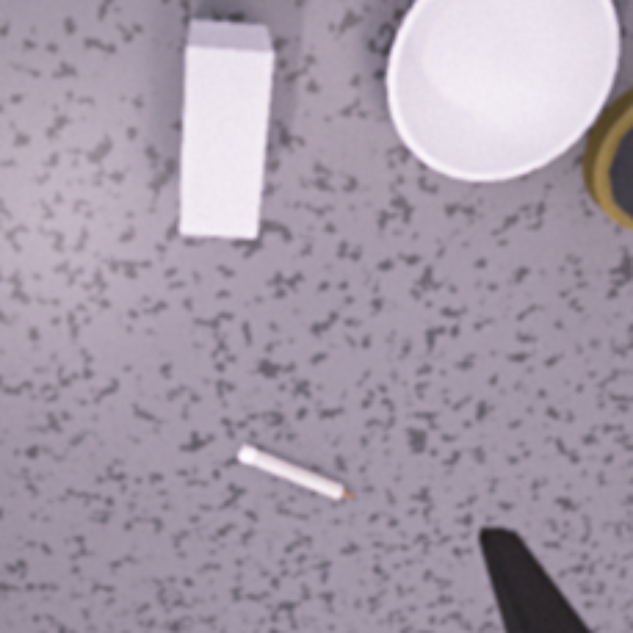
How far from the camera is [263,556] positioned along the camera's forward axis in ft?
1.967

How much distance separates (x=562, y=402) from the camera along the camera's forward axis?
21.50 inches

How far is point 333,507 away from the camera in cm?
57.8

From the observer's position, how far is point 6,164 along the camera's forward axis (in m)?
0.408

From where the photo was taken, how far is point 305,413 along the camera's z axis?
526mm

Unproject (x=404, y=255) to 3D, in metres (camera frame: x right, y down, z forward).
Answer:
(0.052, -0.037, 0.469)

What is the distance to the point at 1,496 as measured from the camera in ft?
1.761

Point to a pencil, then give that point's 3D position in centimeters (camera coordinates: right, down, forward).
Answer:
(291, 471), at (-2.1, 11.1, 54.2)

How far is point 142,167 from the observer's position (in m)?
0.418

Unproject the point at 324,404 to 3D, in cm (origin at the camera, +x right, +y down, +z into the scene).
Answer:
(0.3, 6.2, 52.4)

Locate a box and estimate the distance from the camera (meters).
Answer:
(225,128), 0.348 meters

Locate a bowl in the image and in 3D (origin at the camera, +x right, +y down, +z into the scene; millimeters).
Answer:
(501, 62), at (96, -135, 408)

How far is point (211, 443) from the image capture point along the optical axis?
0.532 metres
